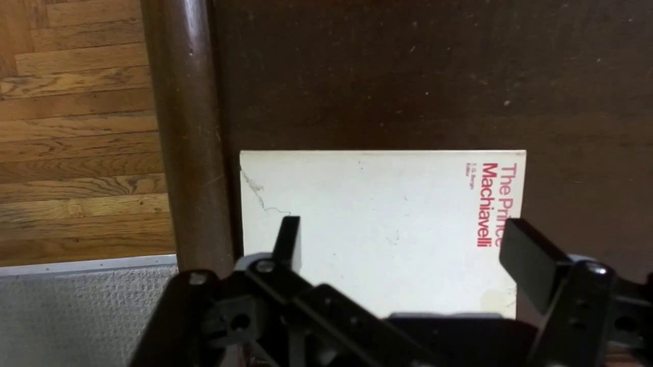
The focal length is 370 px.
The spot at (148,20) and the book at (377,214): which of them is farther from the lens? the book at (377,214)
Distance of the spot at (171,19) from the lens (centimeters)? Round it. roughly 22 centimeters
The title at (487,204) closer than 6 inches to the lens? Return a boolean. false
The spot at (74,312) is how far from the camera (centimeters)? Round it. roughly 105 centimeters
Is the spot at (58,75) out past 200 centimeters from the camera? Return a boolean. false
